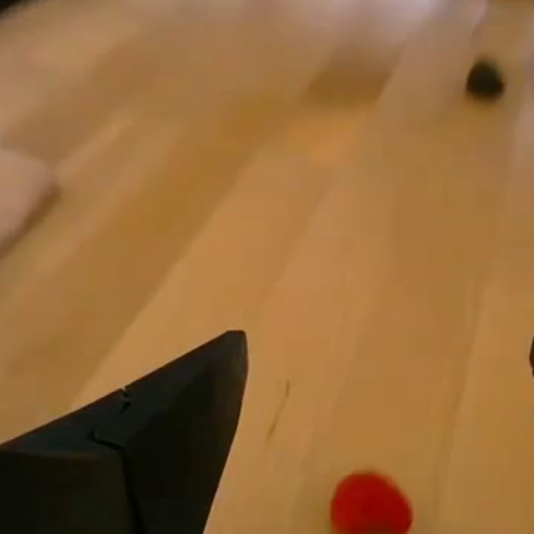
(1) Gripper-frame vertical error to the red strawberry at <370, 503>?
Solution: down: 8.1 centimeters
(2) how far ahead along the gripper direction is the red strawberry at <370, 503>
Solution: 3.6 centimeters
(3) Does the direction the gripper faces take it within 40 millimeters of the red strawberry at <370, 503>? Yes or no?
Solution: no
